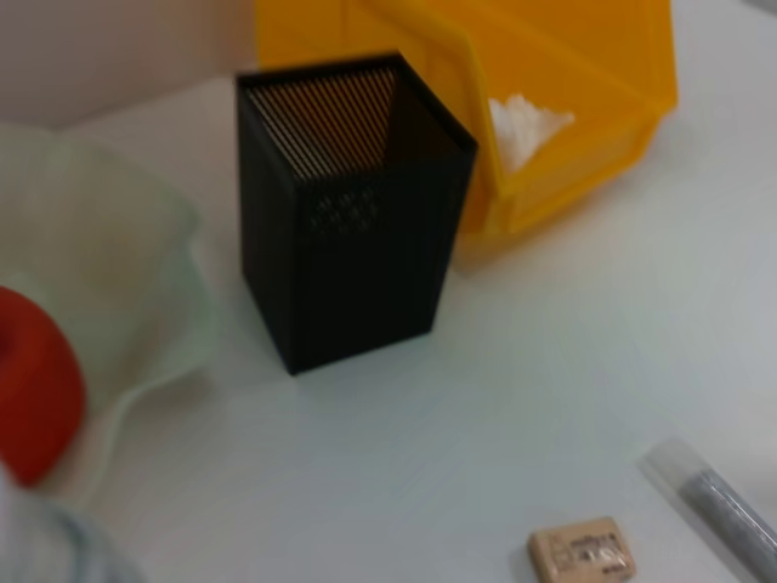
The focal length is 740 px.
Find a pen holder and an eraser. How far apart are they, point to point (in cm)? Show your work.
Pen holder: pixel (346, 242), depth ≈ 27.3 cm
Eraser: pixel (583, 549), depth ≈ 26.9 cm
Gap in the image plane ≈ 14.0 cm
Depth gap = 27.3 - 26.9 = 0.4 cm
Distance = √(gap in the image plane² + depth gap²) = √(14.0² + 0.4²) = 14.0 cm
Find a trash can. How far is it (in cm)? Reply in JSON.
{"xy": [571, 62], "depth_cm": 42.1}
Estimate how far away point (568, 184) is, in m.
0.373
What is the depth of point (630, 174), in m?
0.453
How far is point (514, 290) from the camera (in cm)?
37.4
